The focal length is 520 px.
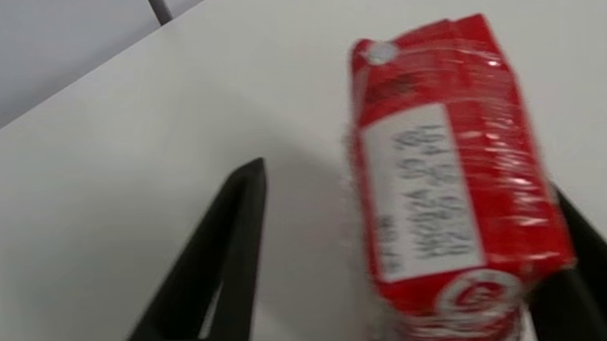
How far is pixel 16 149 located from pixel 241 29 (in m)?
0.104

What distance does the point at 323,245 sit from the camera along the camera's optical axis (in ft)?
0.560

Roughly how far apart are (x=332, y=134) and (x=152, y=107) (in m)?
0.076

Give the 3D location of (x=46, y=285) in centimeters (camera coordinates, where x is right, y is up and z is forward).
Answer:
(-8.6, -3.9, 17.9)

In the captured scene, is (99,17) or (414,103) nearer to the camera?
(414,103)

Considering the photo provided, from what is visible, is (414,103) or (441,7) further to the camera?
(441,7)

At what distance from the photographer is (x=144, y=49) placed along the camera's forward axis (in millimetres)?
238

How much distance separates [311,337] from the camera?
155mm

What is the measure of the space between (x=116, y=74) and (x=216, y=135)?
0.060 m

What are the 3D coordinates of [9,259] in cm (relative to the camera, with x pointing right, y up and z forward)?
(-10.2, -3.1, 18.7)

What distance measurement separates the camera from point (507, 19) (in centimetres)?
21.6

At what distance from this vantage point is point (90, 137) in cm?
21.3

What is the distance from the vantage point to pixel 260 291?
0.541 feet

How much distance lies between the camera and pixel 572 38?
0.671 feet

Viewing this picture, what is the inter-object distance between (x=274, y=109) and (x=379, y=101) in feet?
0.376

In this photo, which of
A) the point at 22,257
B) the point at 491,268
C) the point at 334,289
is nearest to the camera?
the point at 491,268

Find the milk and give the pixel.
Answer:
(451, 207)

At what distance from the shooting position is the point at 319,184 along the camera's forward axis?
184 millimetres
